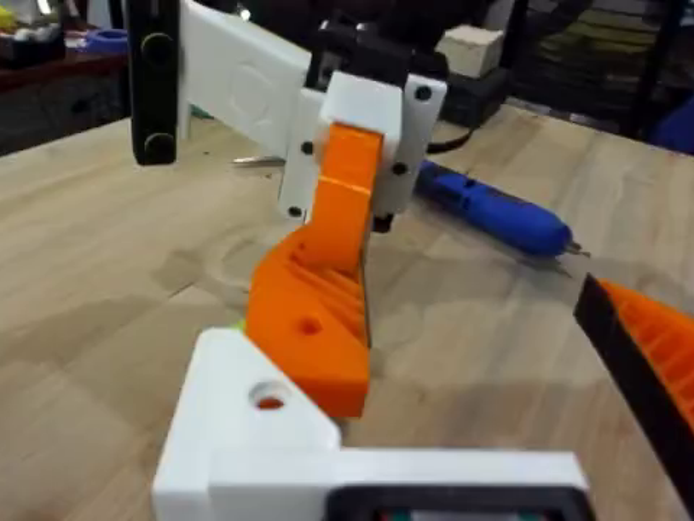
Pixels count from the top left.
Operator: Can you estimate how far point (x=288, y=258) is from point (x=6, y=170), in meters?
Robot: 0.490 m
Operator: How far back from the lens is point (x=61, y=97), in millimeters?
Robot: 2304 mm
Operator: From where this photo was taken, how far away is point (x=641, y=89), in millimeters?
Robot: 1203 mm
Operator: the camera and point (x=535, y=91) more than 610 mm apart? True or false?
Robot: true
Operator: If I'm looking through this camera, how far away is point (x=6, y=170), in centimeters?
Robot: 54.1 cm
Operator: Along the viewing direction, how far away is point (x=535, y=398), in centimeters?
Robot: 36.8 cm
